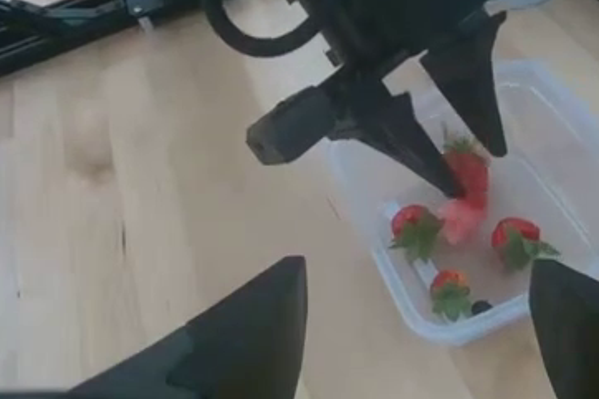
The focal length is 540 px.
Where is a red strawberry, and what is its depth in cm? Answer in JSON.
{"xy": [416, 224], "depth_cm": 36.4}
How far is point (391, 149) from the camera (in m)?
0.293
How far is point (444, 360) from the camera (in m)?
0.338
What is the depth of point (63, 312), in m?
0.402
